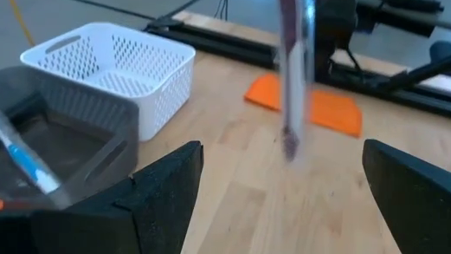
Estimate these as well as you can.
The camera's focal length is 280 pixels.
how far is the hand from the blue-and-white toothbrush at x=38, y=172 at the finger tips
Give it in cm. Leave out the unit.
31.0
how much further does the gripper need to advance to be level with the grey bin at x=74, y=122
Give it in cm. Leave out the unit.
25.4
Estimate how far the grey bin at x=74, y=122 sits to the left or right of the gripper tips. Give it in cm. Leave out the unit. Positive means right.
-26.1
